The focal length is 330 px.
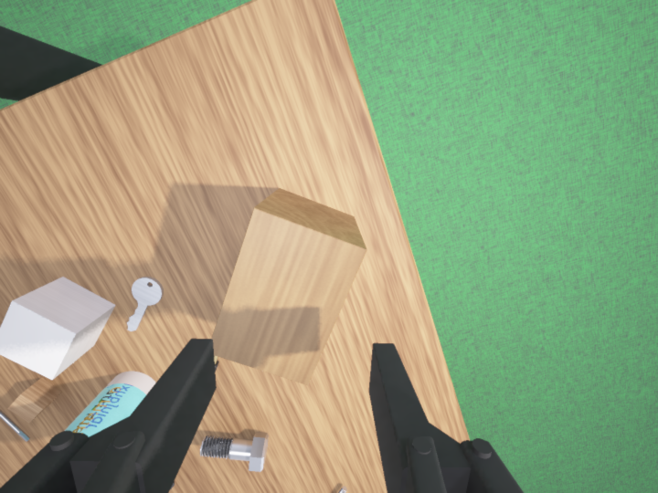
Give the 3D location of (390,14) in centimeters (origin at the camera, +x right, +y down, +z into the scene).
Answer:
(15.1, -56.8, 81.0)

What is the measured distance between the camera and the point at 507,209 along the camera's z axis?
3.101 feet

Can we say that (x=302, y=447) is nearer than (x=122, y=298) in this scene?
No

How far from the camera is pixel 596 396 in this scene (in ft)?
3.69

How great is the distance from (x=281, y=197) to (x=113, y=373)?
8.40 inches

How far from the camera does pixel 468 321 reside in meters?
1.04

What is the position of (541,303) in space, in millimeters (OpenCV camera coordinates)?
(658, 177, 1027)

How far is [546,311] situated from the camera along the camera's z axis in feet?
3.40

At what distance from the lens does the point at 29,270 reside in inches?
9.76

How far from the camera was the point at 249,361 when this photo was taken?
174 millimetres

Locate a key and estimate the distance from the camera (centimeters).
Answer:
(144, 298), 25.1 centimeters

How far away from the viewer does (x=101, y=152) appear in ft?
0.73

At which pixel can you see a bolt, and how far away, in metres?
(238, 449), 0.273 metres

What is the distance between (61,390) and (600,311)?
4.315 ft

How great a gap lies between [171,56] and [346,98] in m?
0.11

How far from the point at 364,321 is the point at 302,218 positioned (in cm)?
12.5

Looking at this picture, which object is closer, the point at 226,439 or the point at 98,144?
the point at 98,144

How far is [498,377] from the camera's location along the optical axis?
1.10 m

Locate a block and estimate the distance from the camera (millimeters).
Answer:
(288, 286), 162 millimeters

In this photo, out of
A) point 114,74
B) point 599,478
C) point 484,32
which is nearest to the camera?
point 114,74
